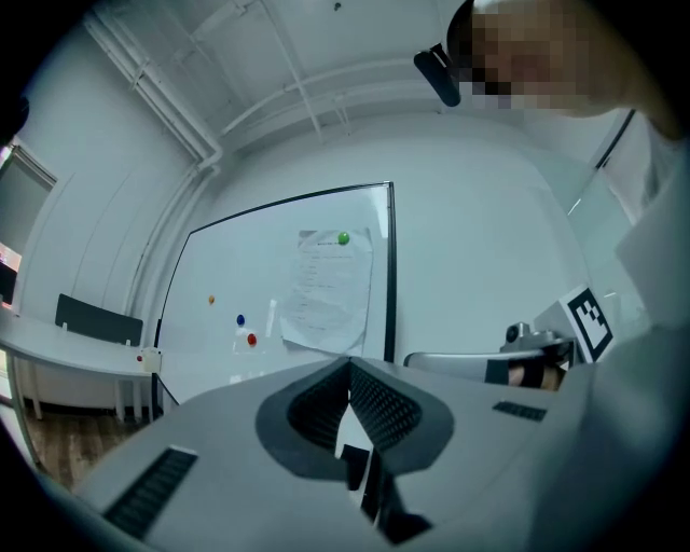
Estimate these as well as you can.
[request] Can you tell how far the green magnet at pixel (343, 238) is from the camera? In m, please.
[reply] 0.412 m
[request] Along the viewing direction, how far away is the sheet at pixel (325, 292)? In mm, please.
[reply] 377 mm
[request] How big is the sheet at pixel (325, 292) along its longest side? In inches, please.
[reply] 11.9 in
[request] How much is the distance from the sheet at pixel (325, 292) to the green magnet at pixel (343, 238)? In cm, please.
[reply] 14.6 cm
